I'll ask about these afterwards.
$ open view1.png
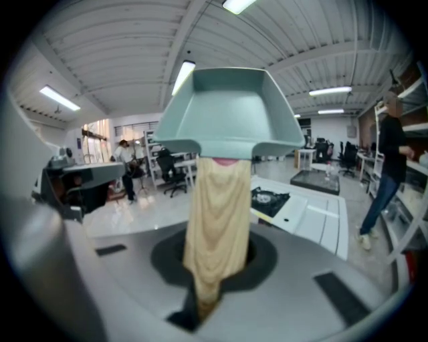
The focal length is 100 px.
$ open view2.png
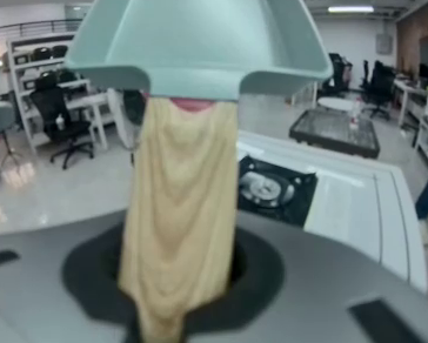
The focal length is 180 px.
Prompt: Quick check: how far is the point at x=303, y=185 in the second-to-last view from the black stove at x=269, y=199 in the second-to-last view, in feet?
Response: approx. 3.1 feet

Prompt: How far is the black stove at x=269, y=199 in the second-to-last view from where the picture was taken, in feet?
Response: approx. 1.6 feet

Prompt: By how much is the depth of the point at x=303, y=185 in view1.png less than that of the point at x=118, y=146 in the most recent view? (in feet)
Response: 4.7 feet

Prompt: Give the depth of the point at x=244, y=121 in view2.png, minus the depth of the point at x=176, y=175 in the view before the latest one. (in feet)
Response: 2.1 feet

